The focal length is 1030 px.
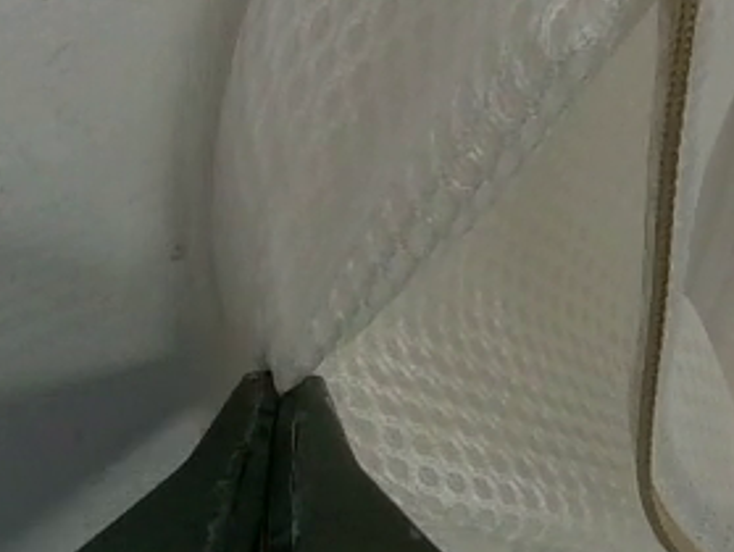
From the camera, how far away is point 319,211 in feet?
0.463

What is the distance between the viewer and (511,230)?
17.2 cm

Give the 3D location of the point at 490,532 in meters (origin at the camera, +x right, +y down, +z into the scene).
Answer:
(0.021, 0.043, 0.177)

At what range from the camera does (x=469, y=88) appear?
133mm

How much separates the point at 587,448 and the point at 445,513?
0.030 m

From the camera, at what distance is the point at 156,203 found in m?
0.141

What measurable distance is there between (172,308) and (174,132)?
26mm

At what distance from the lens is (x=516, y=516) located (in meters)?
0.176

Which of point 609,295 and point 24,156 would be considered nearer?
point 24,156

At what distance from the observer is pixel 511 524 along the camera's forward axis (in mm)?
176

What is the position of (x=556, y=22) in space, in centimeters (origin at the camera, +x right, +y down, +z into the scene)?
(2.4, -3.3, 13.1)

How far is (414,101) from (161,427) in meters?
0.061

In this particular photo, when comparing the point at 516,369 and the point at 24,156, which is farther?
the point at 516,369

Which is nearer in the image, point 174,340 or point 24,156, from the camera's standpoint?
point 24,156

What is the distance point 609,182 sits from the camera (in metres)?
0.173

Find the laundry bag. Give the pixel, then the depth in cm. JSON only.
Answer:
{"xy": [472, 103], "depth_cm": 13.3}

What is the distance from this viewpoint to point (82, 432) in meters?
0.143
